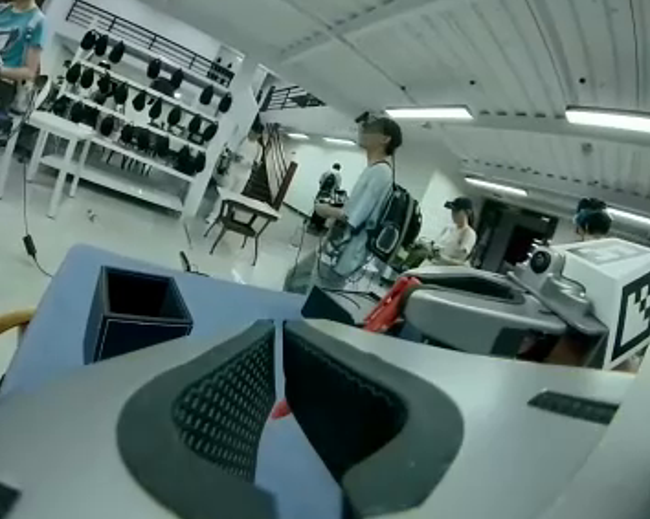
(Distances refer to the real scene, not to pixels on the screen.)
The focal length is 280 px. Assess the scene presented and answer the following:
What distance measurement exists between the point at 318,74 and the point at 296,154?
1.353 m

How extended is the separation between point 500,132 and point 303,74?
291.4 centimetres

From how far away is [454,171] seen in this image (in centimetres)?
469.1

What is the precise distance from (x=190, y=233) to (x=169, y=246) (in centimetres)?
52.6

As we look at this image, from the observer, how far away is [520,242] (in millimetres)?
4863

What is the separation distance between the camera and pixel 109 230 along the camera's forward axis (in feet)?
6.524

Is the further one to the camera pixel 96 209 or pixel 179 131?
pixel 179 131

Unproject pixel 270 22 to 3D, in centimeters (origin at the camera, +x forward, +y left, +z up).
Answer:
(257.0, 57.8, 290.3)

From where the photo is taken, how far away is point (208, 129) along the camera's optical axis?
113.48 inches

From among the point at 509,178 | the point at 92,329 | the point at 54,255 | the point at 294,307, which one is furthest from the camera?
the point at 509,178

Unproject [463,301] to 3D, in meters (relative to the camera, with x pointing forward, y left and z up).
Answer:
(0.160, -0.080, -0.026)

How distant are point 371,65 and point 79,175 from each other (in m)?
3.477

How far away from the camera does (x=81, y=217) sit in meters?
1.867

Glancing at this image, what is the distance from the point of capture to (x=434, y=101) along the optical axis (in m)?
3.273

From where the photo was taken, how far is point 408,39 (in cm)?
215.0

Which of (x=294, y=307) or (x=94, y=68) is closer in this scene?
(x=294, y=307)

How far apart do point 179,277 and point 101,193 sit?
10.128 ft

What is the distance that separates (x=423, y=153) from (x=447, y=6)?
3143 mm

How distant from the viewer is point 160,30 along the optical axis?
3.016 meters

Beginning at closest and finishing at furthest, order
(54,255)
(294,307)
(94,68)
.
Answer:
(294,307)
(54,255)
(94,68)

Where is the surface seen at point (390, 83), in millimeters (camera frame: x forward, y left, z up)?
(3068, -916, 2178)

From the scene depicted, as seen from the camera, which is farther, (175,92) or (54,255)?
(175,92)

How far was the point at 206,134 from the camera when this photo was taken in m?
2.901
